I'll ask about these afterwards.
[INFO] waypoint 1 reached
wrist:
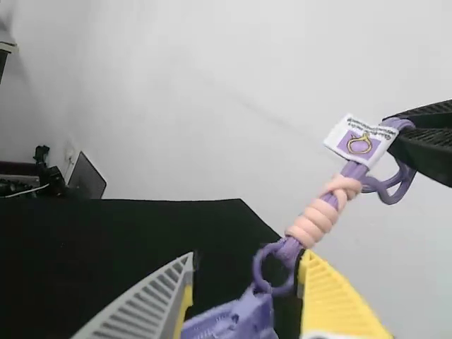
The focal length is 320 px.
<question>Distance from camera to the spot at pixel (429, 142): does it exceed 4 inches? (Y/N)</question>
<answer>Y</answer>
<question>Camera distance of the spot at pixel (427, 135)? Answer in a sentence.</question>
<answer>The z-distance from the camera to the spot at pixel (427, 135) is 6 inches.</answer>
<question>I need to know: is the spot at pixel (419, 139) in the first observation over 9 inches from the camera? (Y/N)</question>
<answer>N</answer>
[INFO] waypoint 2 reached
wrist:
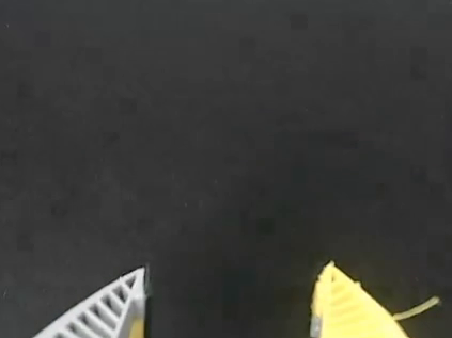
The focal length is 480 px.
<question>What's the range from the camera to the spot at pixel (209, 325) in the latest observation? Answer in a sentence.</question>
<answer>The spot at pixel (209, 325) in the latest observation sits 8 inches from the camera.</answer>
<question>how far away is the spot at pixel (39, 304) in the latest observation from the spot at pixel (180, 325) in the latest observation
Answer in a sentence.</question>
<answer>In the real scene, the spot at pixel (180, 325) in the latest observation and the spot at pixel (39, 304) in the latest observation are separated by 2 inches, point to point.</answer>
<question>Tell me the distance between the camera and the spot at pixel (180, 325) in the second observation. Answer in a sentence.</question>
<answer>Seen from the camera, the spot at pixel (180, 325) in the second observation lies at a depth of 8 inches.</answer>
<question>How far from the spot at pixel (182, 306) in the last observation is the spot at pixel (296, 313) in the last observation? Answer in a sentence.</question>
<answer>Measured point to point, the spot at pixel (296, 313) in the last observation and the spot at pixel (182, 306) in the last observation are 2 inches apart.</answer>
